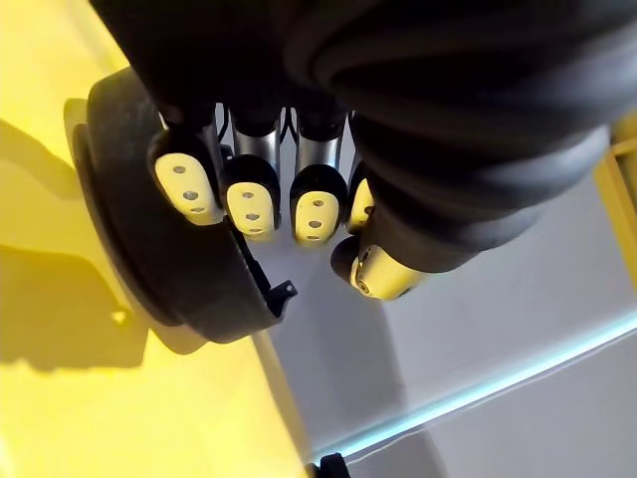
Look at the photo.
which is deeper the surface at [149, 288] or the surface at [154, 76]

From the camera's viewpoint, the farther of the surface at [149, 288] and the surface at [154, 76] is the surface at [149, 288].

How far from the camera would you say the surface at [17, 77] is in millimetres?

From where the picture was taken, the surface at [17, 77] is about 113 millimetres away.

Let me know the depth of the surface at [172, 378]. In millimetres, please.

Relative to the camera, the surface at [172, 378] sits at a depth of 123 millimetres.

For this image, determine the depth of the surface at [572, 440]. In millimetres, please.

Relative to the camera, the surface at [572, 440] sits at a depth of 793 millimetres.

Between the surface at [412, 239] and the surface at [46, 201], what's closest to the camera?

Of the two, the surface at [412, 239] and the surface at [46, 201], the one nearest the camera is the surface at [412, 239].

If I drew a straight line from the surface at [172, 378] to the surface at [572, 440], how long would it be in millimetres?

distance from the surface at [172, 378] to the surface at [572, 440] is roughly 1081 millimetres

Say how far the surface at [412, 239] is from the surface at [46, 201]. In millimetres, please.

The 3D distance between the surface at [412, 239] and the surface at [46, 201] comes to 125 millimetres.

